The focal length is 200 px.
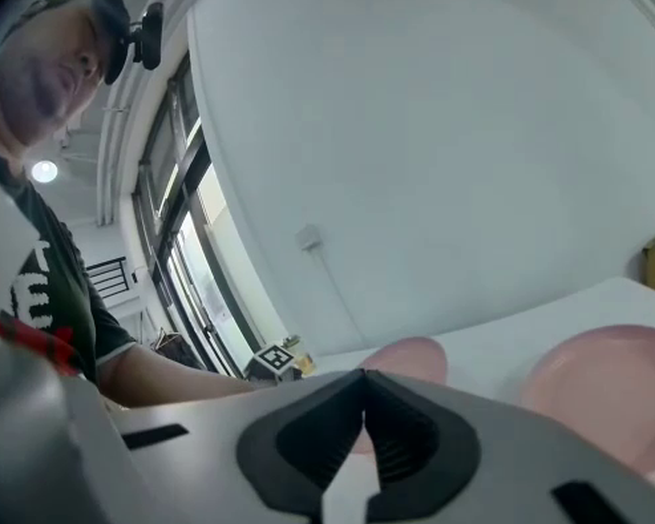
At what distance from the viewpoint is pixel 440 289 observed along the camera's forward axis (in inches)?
22.63

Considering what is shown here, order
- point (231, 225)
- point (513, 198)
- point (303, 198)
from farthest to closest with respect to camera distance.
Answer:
point (231, 225), point (303, 198), point (513, 198)

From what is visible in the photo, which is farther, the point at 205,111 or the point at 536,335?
the point at 205,111

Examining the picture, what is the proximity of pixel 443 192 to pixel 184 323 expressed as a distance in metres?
3.48

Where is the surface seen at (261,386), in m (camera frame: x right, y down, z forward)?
(-0.128, 0.222, 0.330)

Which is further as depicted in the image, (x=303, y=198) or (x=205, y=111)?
(x=205, y=111)

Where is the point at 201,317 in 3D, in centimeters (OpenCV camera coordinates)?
(-152.8, 63.6, 224.0)

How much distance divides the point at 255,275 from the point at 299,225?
0.91m

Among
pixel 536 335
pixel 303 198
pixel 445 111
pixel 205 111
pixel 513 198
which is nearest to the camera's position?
pixel 536 335

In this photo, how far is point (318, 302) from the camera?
0.86 metres

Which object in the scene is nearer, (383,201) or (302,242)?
(383,201)

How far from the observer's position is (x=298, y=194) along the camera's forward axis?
79.8 centimetres

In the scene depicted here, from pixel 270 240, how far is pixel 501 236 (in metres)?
0.90

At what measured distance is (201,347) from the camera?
2.67 meters

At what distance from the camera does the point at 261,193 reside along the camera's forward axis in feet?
2.97

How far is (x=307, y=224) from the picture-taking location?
802mm

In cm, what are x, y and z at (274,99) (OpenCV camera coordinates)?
(-26.3, -71.9, 76.7)

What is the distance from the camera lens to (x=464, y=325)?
0.55 meters

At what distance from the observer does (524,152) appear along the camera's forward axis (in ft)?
1.17

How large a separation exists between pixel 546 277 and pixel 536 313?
18.1 cm

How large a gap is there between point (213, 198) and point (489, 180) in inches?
79.95

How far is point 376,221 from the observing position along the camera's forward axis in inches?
25.50

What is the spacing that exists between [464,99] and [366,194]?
17.22 inches
